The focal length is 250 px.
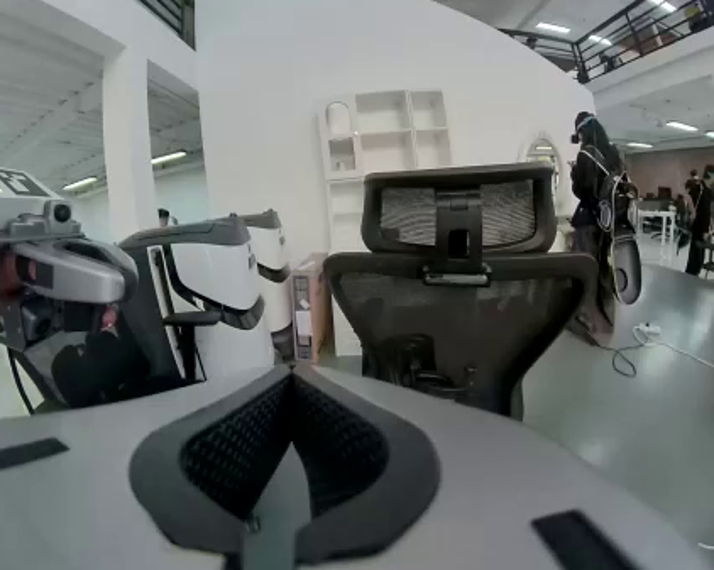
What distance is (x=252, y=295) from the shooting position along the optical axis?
1.076 meters

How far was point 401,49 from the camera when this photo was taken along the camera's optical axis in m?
1.620

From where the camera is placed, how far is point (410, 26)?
1.547 metres

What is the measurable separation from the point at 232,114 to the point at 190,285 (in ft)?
5.860

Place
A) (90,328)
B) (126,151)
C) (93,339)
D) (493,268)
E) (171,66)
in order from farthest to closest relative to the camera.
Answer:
(171,66) > (126,151) > (93,339) > (493,268) > (90,328)

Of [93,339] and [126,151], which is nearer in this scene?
[93,339]

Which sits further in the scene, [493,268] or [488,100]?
[488,100]

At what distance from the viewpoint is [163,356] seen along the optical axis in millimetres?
912

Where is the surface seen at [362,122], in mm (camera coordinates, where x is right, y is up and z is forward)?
(97, 1296, 1834)

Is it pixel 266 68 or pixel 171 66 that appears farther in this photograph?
pixel 266 68

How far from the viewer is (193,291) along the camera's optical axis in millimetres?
889

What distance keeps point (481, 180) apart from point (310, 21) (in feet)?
8.015

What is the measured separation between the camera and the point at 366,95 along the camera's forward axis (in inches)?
63.11

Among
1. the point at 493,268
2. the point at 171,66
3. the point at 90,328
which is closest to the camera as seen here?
the point at 90,328

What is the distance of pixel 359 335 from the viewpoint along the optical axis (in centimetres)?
70.0

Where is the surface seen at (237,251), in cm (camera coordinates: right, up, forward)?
(-48.7, 13.3, 96.3)

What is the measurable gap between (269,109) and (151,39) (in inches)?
43.86

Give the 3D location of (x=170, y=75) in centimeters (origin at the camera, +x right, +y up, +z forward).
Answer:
(-140.9, 166.3, 124.9)

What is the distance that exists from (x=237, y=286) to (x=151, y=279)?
14.29 inches

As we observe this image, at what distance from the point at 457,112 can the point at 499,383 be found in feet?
6.698

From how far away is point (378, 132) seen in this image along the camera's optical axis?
5.564ft

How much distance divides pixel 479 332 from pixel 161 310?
3.609ft

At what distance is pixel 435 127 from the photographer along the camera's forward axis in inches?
66.37
